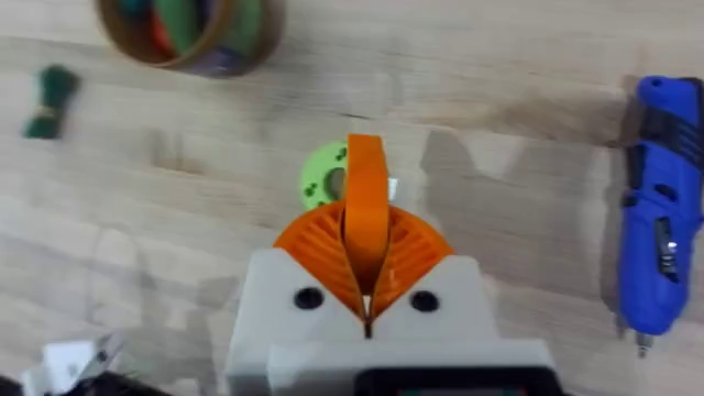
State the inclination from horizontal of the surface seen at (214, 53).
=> around 85 deg
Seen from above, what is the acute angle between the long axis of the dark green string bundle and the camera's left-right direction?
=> around 68 deg
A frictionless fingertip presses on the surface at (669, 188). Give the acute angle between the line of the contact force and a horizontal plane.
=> around 82 deg
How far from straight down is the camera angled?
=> around 18 deg
